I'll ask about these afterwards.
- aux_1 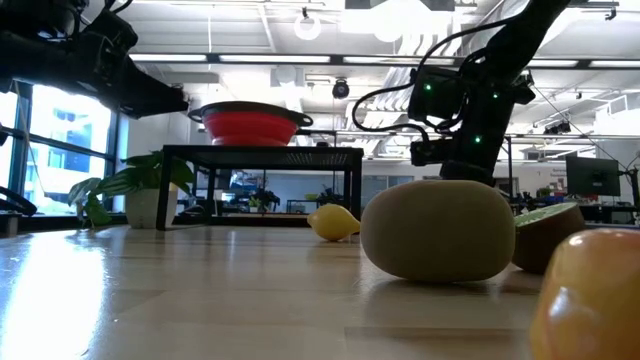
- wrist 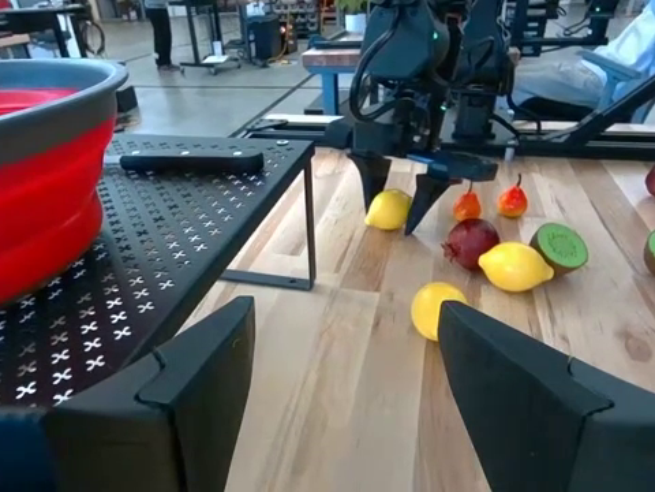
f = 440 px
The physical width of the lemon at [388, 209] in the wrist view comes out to 4 cm.
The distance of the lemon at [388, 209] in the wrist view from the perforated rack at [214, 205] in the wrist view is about 26 cm.
